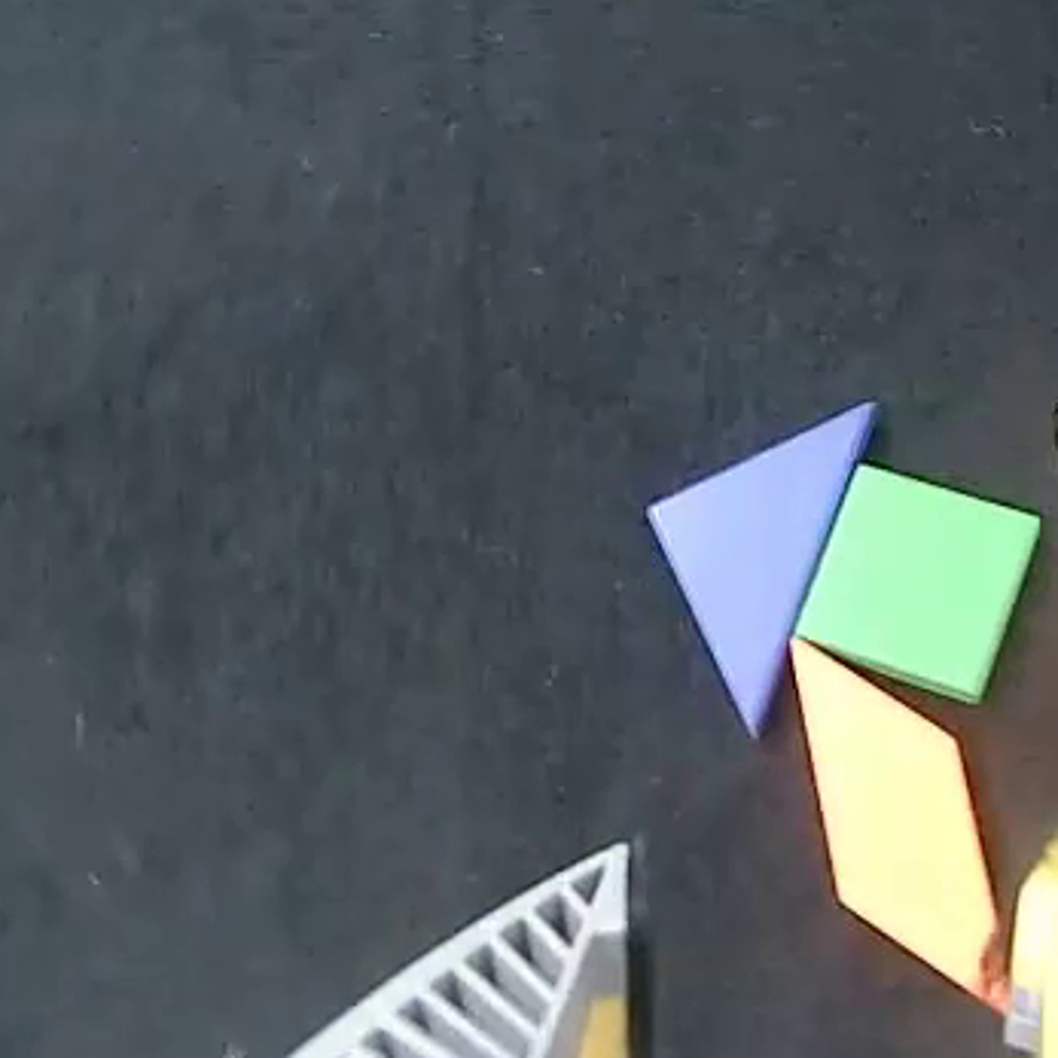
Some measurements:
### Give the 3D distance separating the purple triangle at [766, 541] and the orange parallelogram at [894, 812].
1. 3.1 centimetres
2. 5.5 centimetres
2

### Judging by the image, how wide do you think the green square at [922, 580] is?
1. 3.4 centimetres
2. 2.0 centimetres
1

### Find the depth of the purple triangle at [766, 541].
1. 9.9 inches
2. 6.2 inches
1

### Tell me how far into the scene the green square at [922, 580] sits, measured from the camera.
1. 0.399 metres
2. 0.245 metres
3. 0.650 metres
2

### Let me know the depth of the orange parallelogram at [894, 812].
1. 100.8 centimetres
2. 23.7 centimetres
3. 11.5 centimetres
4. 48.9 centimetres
2

